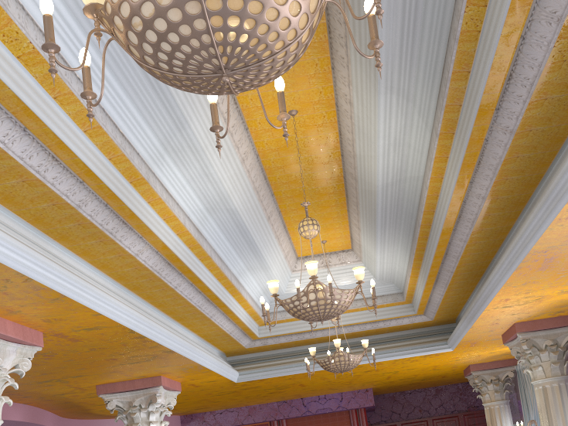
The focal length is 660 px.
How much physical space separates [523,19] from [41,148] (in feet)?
10.2

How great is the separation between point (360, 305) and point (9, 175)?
296 inches

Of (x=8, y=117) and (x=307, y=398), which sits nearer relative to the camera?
(x=8, y=117)

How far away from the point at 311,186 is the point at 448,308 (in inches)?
149

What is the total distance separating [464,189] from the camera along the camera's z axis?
624 centimetres

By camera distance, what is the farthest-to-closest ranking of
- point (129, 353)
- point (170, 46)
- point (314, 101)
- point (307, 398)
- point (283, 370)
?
point (307, 398) → point (283, 370) → point (129, 353) → point (314, 101) → point (170, 46)

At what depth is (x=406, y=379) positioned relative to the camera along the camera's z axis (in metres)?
15.2

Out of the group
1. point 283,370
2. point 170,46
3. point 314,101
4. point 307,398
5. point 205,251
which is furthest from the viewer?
point 307,398

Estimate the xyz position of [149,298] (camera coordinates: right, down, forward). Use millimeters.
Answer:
(-1614, 1029, 8009)

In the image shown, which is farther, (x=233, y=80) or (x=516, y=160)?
(x=516, y=160)

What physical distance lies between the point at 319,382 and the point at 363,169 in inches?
288

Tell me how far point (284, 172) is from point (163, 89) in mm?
2896

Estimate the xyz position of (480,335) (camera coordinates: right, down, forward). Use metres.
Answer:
(3.14, 1.91, 10.31)

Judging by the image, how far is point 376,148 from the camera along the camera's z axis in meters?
6.55

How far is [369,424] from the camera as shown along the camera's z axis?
18.0 m

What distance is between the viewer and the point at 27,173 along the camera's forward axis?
4770mm

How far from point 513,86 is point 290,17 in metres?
2.81

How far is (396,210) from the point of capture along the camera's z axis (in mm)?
8082

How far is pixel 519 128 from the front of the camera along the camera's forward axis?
5017 millimetres

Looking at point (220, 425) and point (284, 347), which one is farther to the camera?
point (220, 425)

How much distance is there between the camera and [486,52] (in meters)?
4.39

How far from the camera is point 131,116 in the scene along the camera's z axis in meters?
5.38

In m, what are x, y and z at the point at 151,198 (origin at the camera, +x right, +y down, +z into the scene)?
(-1.17, -0.11, 6.11)
